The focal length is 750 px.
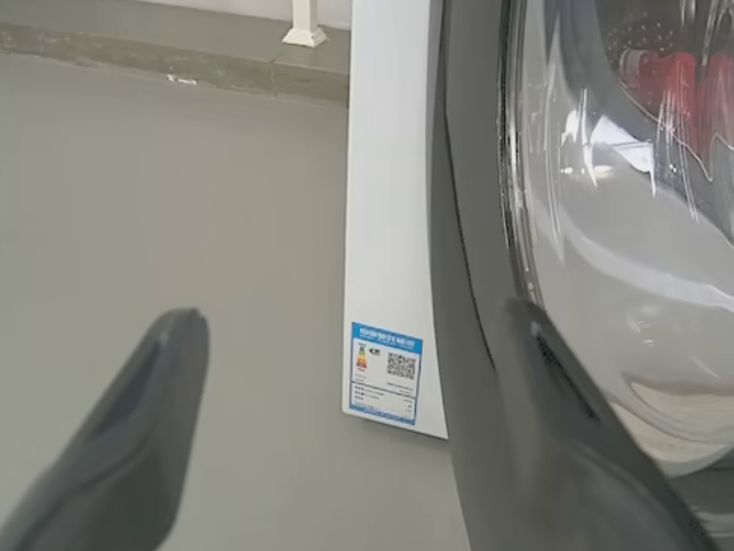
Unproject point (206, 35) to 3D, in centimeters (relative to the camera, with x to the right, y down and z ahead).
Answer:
(-30.8, -45.4, 137.4)

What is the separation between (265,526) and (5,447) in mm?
247

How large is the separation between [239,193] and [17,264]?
0.302 m

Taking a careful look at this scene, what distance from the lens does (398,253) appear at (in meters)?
0.572

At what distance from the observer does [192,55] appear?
132.6cm

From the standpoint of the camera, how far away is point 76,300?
83.7 cm

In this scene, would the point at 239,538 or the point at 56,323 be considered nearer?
the point at 239,538

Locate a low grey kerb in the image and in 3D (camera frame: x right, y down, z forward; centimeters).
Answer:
(88, 38), at (-53.9, -45.3, 138.7)

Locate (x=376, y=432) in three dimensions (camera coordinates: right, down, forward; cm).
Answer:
(0.7, 14.3, 69.9)

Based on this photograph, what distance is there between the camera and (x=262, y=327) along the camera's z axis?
80.7 centimetres

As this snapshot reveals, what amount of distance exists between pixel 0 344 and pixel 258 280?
0.909 ft

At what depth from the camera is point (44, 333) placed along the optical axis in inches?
31.09

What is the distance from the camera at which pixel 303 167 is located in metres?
1.112

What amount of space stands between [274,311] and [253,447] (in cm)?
18.9

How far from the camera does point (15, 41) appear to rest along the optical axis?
4.715ft

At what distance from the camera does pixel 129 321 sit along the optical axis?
809 mm
